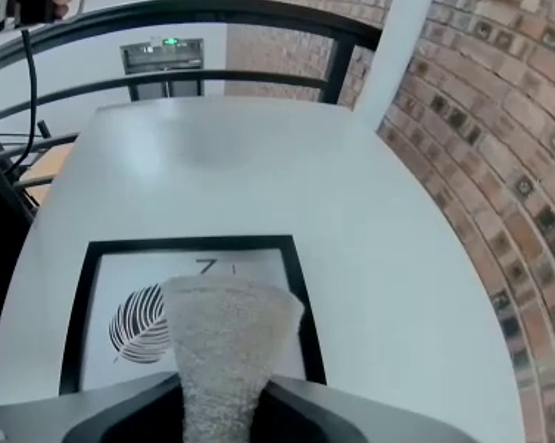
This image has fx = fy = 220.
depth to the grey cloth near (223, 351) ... 0.075 m
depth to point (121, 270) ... 0.160 m
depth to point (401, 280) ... 0.235 m
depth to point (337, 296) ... 0.200 m
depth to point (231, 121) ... 0.375 m
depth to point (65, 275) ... 0.139 m
